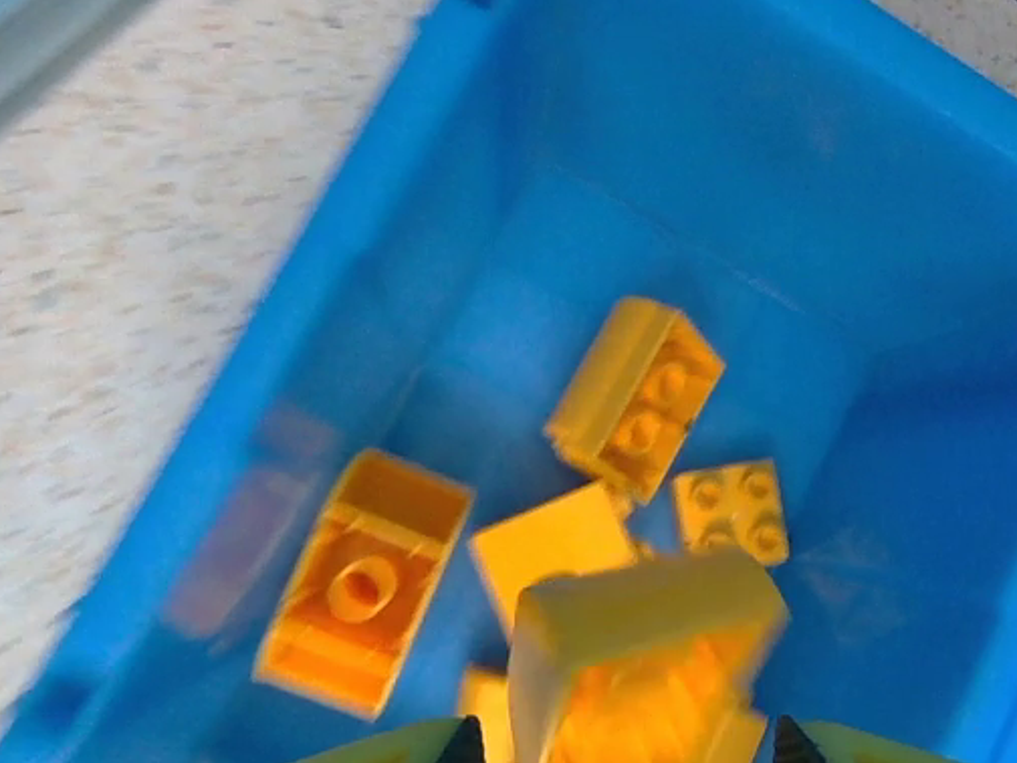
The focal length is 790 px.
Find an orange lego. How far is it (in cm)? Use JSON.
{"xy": [388, 527], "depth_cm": 19.0}
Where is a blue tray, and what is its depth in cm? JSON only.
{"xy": [993, 352], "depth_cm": 18.9}
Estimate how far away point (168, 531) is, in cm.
12.2
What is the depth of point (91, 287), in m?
0.22
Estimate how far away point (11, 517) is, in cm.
21.6
